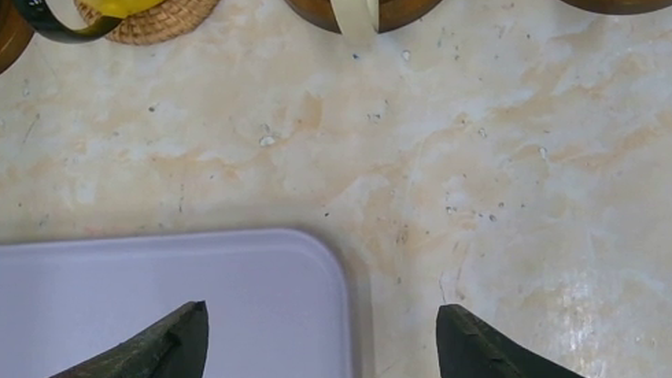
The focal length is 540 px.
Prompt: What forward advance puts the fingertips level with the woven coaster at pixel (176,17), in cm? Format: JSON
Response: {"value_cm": 20.4}

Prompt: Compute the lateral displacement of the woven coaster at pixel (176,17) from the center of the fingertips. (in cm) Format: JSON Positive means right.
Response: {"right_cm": -8.3}

